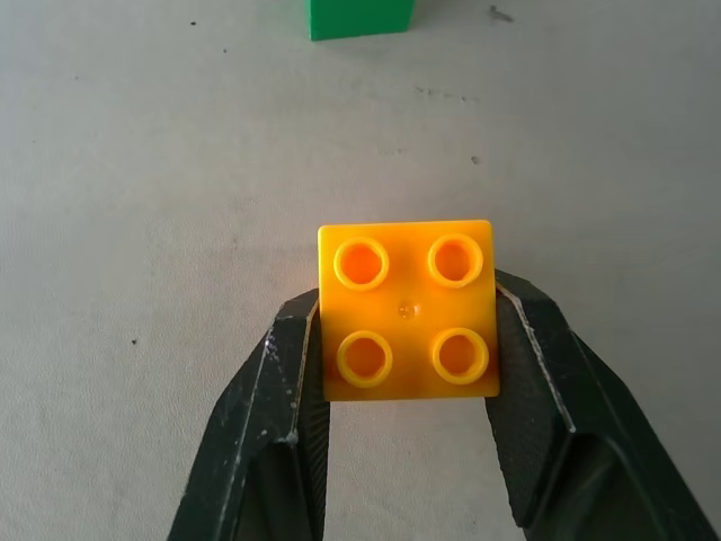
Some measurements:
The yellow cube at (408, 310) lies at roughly 0.08 metres from the camera.
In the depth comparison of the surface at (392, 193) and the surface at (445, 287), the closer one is the surface at (445, 287).
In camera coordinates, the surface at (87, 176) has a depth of 0.12 metres.
